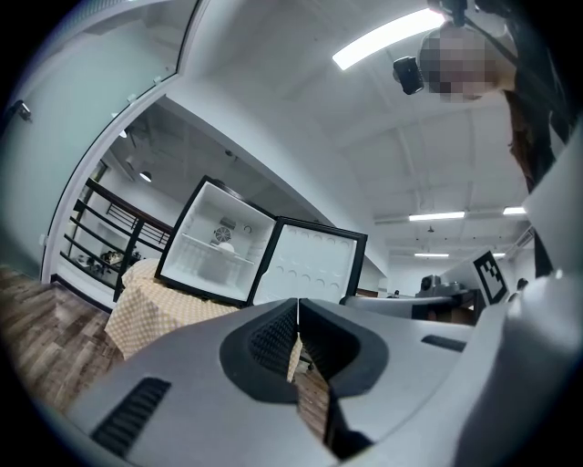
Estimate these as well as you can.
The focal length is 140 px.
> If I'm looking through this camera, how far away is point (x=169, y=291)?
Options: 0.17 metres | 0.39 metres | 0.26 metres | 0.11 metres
0.39 metres
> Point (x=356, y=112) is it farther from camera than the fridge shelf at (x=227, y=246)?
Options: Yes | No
Yes
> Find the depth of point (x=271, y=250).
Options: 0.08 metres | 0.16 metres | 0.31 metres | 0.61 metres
0.61 metres
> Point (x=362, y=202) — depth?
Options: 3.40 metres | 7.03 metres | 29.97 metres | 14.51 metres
3.40 metres
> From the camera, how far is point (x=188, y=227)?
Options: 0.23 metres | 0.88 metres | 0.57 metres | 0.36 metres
0.57 metres
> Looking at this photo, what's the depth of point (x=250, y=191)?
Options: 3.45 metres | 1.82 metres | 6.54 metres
3.45 metres
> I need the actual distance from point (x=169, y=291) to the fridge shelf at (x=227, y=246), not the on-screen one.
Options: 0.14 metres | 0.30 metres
0.30 metres
